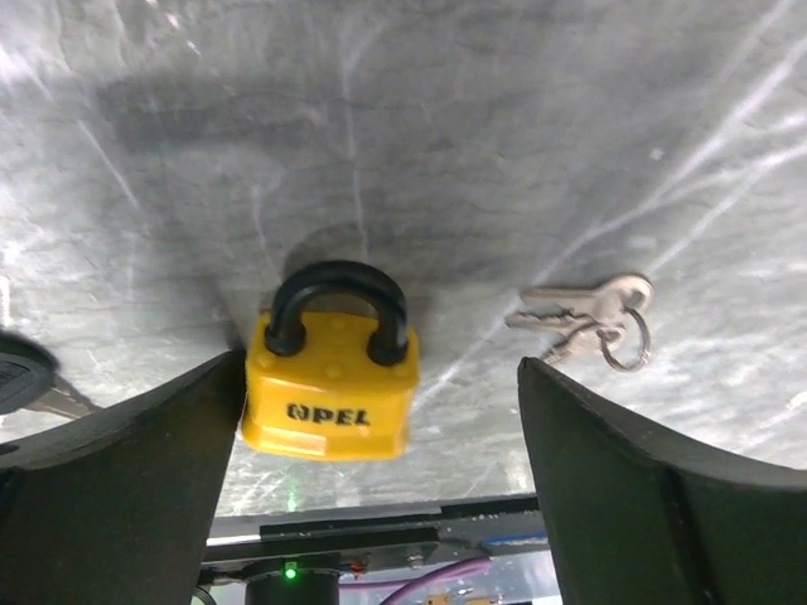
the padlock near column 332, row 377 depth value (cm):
12.5
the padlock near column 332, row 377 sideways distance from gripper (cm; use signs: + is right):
-1.1
